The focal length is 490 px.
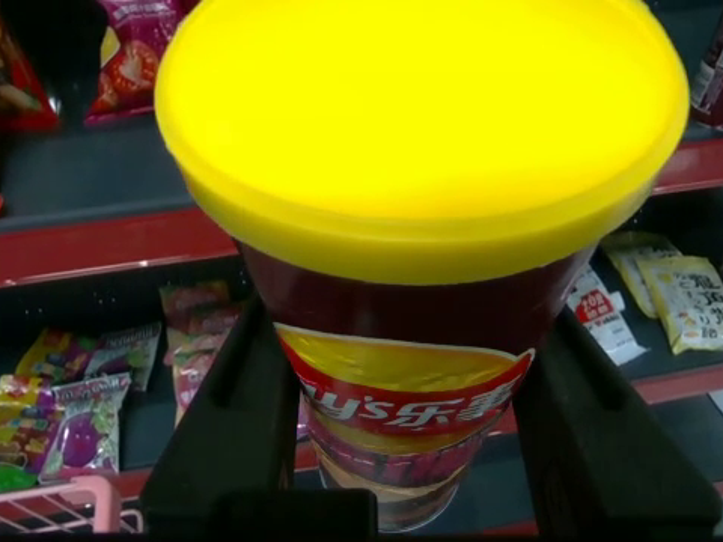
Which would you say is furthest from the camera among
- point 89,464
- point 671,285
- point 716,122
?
point 671,285

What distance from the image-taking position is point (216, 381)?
8.3 centimetres

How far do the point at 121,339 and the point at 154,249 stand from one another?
20.54 inches

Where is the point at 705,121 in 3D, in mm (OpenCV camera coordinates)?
(291, -127, 410)

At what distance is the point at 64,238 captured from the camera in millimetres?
352

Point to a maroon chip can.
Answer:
(417, 301)

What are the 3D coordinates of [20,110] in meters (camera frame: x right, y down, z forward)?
(-0.333, -0.157, 0.476)

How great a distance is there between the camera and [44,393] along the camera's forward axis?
2.355ft

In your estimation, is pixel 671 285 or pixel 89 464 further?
pixel 671 285

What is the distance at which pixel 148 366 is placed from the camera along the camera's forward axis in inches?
29.52

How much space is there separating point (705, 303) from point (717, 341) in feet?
0.232

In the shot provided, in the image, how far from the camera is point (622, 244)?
2.900 feet

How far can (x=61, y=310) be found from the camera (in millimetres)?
808

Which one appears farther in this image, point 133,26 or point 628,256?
point 628,256

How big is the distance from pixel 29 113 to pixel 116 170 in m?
0.163

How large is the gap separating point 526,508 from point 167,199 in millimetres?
943

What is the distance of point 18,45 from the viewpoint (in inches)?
19.22

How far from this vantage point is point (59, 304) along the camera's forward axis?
79.8 centimetres
